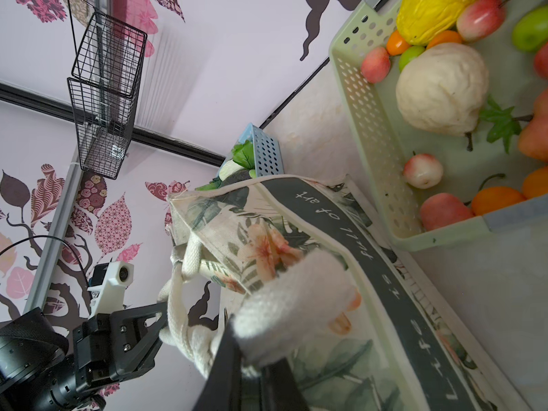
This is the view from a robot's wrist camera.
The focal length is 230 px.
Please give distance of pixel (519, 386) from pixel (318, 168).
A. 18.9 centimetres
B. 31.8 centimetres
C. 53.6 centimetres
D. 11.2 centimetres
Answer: B.
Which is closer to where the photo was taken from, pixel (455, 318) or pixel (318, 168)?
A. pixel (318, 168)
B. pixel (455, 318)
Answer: B.
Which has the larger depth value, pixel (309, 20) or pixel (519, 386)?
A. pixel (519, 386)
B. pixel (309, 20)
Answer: B.
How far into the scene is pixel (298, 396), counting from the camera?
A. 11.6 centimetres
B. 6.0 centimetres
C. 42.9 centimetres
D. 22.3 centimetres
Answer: B.
